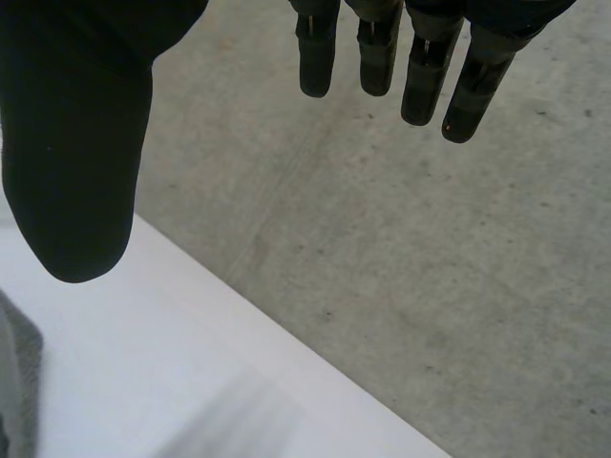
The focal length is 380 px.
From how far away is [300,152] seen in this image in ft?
2.336

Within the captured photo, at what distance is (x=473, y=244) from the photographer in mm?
631

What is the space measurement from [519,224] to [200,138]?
612 millimetres

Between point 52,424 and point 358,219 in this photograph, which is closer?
point 52,424

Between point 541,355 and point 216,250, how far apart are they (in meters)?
0.613

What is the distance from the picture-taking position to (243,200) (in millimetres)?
750

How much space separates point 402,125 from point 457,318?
0.347 metres

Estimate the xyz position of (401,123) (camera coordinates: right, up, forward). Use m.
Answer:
(0.174, 0.179, 0.657)

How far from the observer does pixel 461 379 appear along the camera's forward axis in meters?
0.646

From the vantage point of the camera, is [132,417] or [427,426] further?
[427,426]

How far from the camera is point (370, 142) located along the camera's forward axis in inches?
26.53

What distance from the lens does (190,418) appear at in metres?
0.455

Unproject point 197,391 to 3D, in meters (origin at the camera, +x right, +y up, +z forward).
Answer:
(-0.139, -0.219, 0.495)

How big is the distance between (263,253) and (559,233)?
51.0 centimetres

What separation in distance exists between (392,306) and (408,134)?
307 mm

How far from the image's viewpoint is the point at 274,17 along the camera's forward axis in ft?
2.348

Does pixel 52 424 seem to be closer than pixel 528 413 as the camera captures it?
Yes

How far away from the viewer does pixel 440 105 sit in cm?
63.6

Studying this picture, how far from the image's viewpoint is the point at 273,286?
29.09 inches

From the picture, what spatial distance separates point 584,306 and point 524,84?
0.367 m

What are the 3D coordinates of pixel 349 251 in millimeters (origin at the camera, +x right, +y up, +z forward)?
(88, -47, 693)
